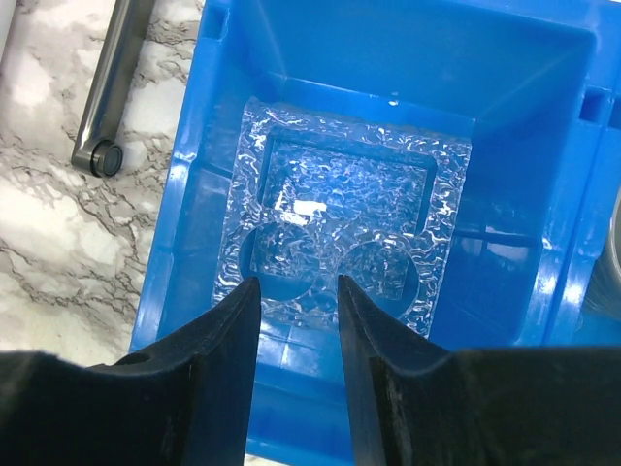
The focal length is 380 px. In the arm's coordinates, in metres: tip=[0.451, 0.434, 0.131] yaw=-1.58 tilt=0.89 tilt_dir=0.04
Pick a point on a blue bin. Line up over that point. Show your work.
Blue bin: at (518, 77)
Where the gripper would land: (304, 279)
Offset right in the picture ≈ 0.098 m
Offset up in the picture ≈ 0.089 m
Picture right, in the arm's axes = (cos(yaw), sin(yaw)) = (cos(-1.58), sin(-1.58)) = (-0.009, -1.000)
Picture up, in the arm's axes = (-sin(yaw), cos(yaw)) = (1.000, -0.009)
Move = offset right · picture right + offset up · picture up = 0.098 · (-0.009, -1.000) + 0.089 · (1.000, -0.009) = (0.088, -0.099) m
Goal = tip + move = (0.451, 0.434) + (0.088, -0.099) = (0.539, 0.335) m
Distance to move = √(0.088² + (-0.099)²) = 0.132 m
Lined up already (within 0.02 m)? 0.132 ≥ 0.02, so no
